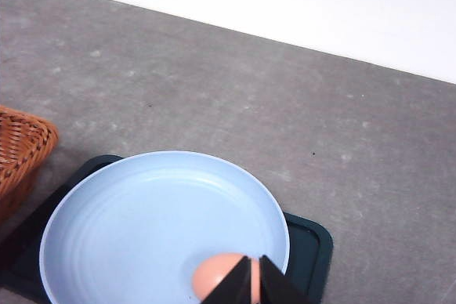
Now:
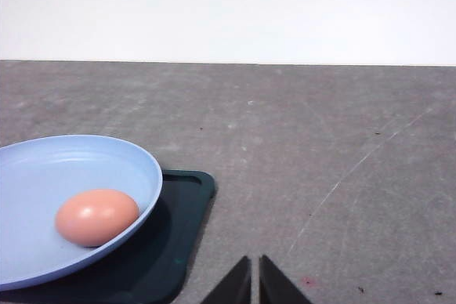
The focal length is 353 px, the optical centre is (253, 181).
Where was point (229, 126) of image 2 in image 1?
[343, 157]
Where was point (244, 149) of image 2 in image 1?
[360, 196]
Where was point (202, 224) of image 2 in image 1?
[319, 296]
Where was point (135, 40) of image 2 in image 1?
[248, 10]
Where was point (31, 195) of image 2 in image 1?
[156, 217]
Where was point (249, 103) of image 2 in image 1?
[364, 125]
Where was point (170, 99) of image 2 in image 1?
[280, 100]
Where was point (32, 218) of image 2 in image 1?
[159, 249]
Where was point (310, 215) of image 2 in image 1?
out of view
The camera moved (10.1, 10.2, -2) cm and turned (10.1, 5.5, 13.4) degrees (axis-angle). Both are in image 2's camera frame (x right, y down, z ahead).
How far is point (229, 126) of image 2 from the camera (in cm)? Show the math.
Match in image 1: (343, 157)
Lens distortion: small
Corrected for the turn = (343, 157) rotated by (-10.1, -5.5, -13.4) degrees = (307, 203)
Parallax in x = 307 - 229 = 78 px
Pixels from centre = 307 - 253 = 54 px
Depth = (focal length × move right - pixels from centre × move ahead) / parallax = (353 × 10.1 - 54 × (-2)) / 78 = (3565.3 - (-108)) / 78 = 3673.3 / 78 = 47.1 cm
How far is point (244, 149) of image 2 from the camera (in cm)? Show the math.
Match in image 1: (360, 196)
Lens distortion: small
Corrected for the turn = (360, 196) rotated by (-10.1, -5.5, -13.4) degrees = (333, 236)
Parallax in x = 333 - 244 = 89 px
Pixels from centre = 333 - 253 = 80 px
Depth = (focal length × move right - pixels from centre × move ahead) / parallax = (353 × 10.1 - 80 × (-2)) / 89 = (3565.3 - (-160)) / 89 = 3725.3 / 89 = 41.9 cm
